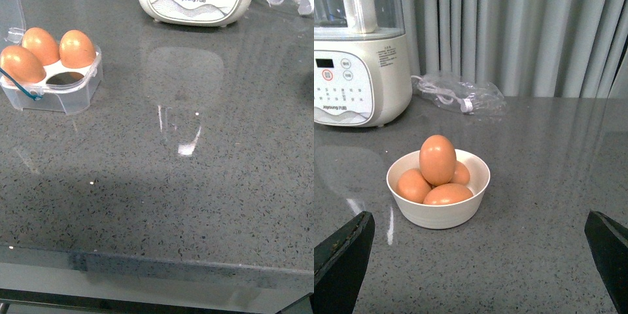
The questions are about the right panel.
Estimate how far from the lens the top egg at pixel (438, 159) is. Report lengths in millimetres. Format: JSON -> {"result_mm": 283}
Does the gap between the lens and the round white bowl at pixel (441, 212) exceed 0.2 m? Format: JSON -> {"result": true}
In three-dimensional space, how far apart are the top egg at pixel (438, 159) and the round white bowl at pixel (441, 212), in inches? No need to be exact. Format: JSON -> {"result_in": 2}
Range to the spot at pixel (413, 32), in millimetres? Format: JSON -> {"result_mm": 638}
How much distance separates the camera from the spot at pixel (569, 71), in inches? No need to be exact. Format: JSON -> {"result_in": 28}
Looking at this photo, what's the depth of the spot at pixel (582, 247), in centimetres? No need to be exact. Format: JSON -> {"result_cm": 28}
